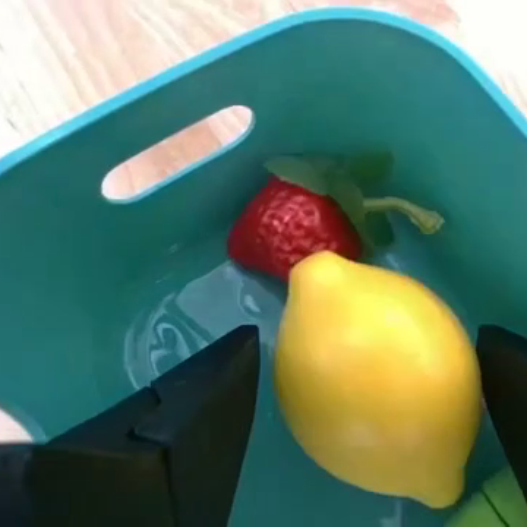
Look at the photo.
Prompt: So if the arm pushes the gripper 4.6 cm forward, do the fingertips end up past the strawberry at (x=284, y=227) or not? (yes/no)
Response: Yes.

Prompt: In camera-relative terms, what left/right, up/down and forward/back movement carries the tub at (x=19, y=278) to the position of the strawberry at (x=284, y=227)? Answer in centimetres.
Response: right 4.8, up 1.2 and forward 3.0

Prompt: When the lemon is moved to the tub at (x=19, y=278), does it go right or left in the photo?
Response: left

